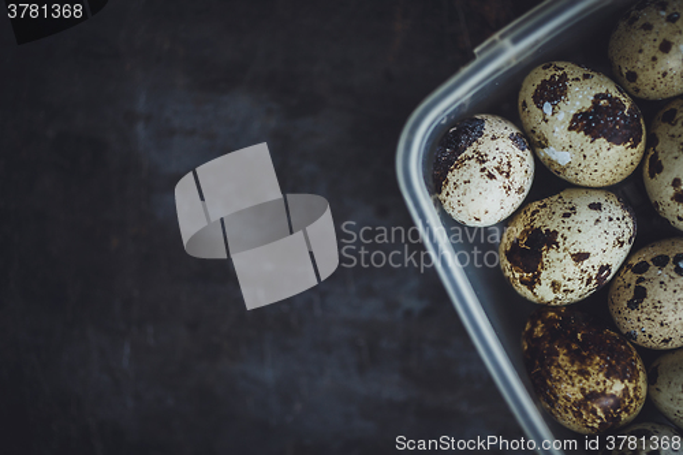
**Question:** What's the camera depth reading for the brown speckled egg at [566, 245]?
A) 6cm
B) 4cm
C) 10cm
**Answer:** C) 10cm

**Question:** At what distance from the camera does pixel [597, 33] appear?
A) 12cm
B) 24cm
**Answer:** A) 12cm

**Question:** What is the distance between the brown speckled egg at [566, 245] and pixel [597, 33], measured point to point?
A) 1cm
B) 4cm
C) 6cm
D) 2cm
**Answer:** C) 6cm

